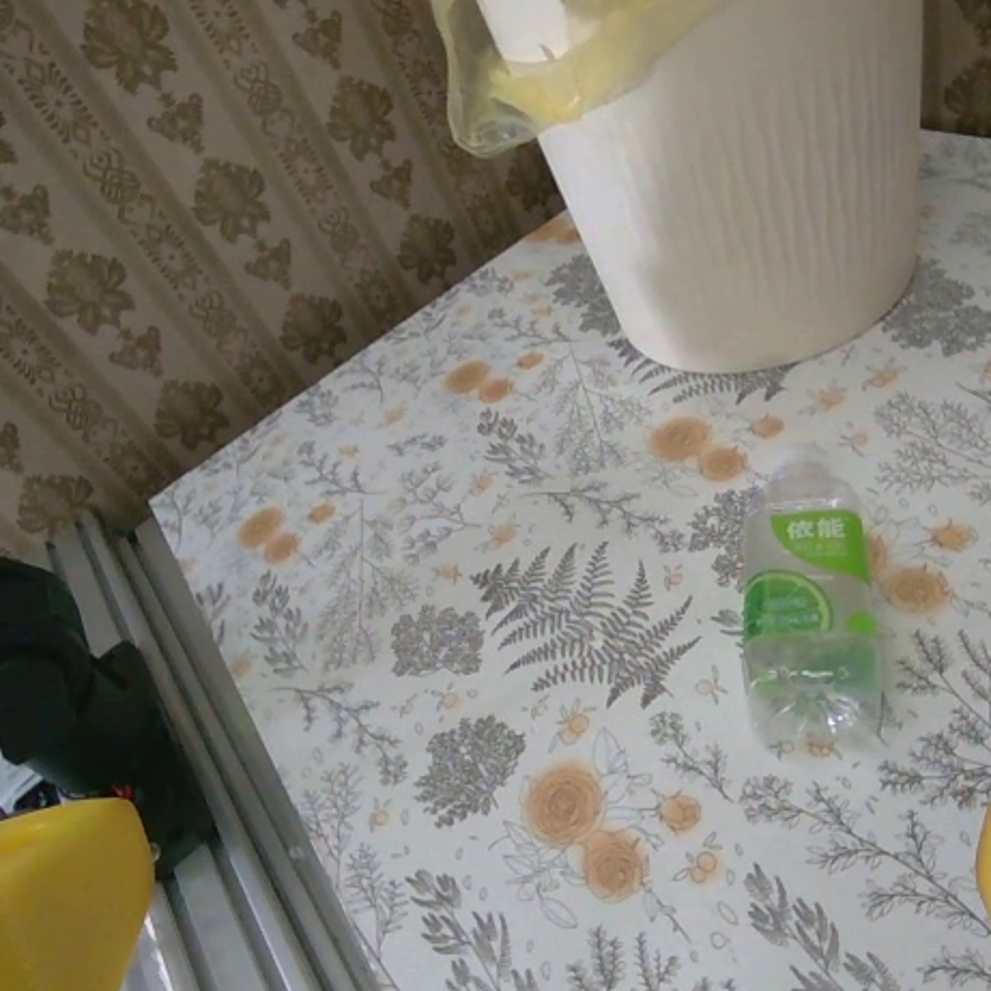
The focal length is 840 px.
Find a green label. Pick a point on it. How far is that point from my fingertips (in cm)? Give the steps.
Where the fingertips would meet: pixel (565, 835), depth ≈ 9.3 cm
Green label: pixel (822, 538), depth ≈ 39.0 cm
Ahead = object depth − fingertip depth = 39.0 − 9.3 = 29.7 cm
Right of the fingertips ≈ 12.3 cm
Down from the fingertips ≈ -2.5 cm
Total distance = √(ahead² + right² + down²) = √(29.7² + 12.3² + (-2.5)²) = 32.2 cm
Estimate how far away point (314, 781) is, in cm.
46.6
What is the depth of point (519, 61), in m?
0.455
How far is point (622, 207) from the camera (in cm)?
49.7
